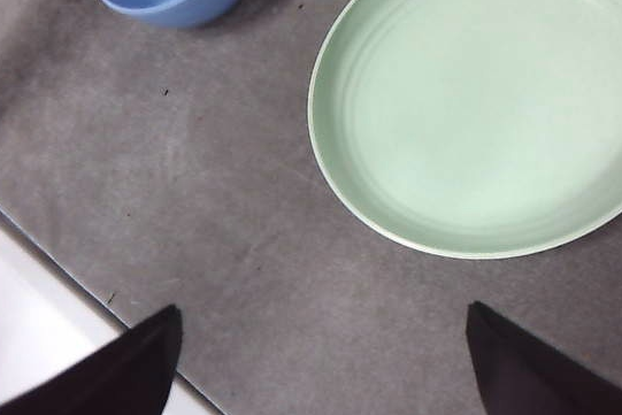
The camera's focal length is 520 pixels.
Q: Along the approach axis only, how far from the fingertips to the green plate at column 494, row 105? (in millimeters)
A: 195 mm in the pointing direction.
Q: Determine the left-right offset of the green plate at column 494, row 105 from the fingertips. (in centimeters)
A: Approximately 9.8 cm right.
